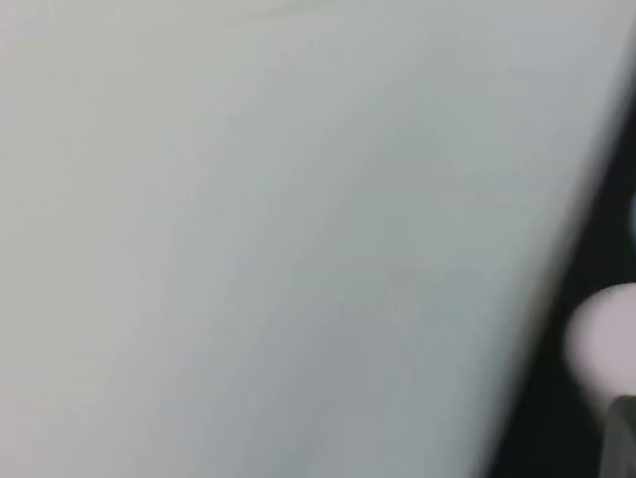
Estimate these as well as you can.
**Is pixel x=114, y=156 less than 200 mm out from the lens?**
No.

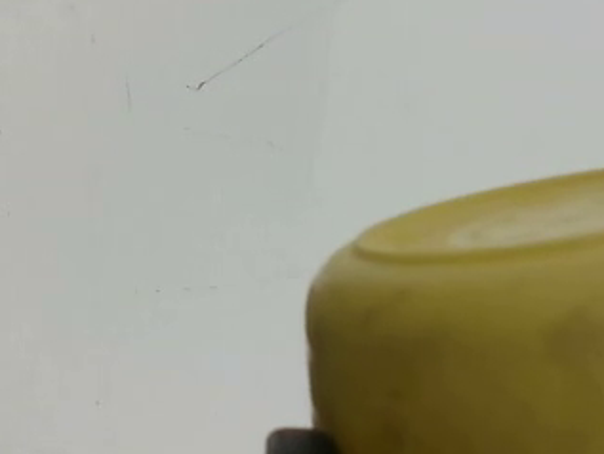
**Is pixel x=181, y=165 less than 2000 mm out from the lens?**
Yes.

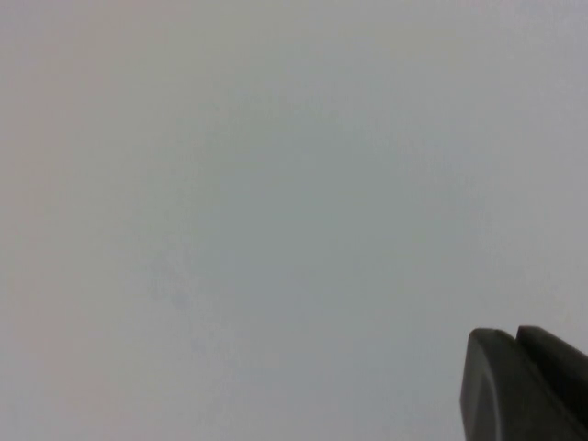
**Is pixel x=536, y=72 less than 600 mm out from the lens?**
Yes.

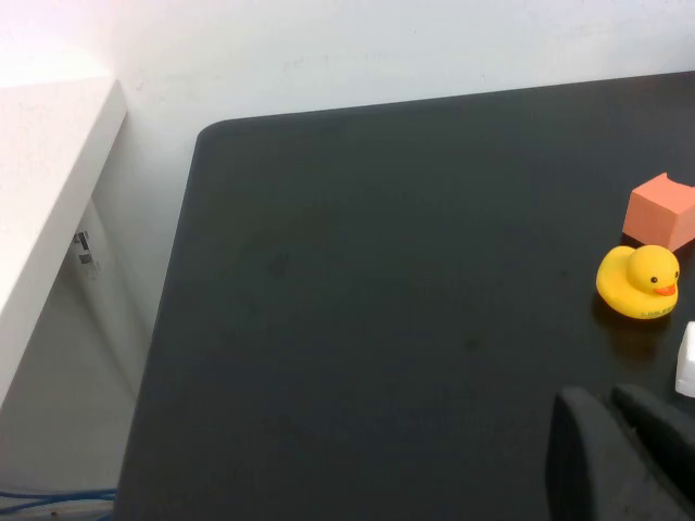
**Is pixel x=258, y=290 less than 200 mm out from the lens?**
No.

